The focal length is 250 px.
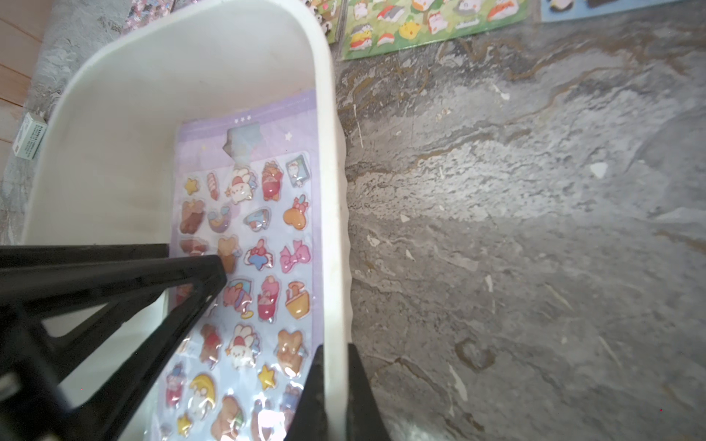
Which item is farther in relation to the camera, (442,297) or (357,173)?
(357,173)

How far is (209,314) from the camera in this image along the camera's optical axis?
0.139 m

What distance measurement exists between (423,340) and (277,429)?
0.085m

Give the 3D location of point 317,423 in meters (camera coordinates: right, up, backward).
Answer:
(-0.009, -0.046, -0.061)

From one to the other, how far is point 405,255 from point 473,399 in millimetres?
62

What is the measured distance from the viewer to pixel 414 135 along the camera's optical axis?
0.440 feet

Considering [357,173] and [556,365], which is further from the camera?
[357,173]

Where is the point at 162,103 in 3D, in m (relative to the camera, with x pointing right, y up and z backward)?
(-0.113, 0.064, -0.140)

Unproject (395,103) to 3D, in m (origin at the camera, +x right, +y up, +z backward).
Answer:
(0.024, 0.062, -0.141)

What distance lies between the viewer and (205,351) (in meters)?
0.138

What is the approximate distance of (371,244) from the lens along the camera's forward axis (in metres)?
0.133

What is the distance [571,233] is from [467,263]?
0.040 meters

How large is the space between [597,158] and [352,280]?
11.6 cm

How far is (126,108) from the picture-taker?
13.3 centimetres

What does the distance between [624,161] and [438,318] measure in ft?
0.305

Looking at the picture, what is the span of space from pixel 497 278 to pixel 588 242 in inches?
1.37

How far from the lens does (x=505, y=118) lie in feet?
0.391

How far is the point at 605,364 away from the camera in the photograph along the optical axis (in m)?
0.095

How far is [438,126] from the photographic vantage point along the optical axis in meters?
0.130

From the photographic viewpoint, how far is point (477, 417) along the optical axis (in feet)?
0.346
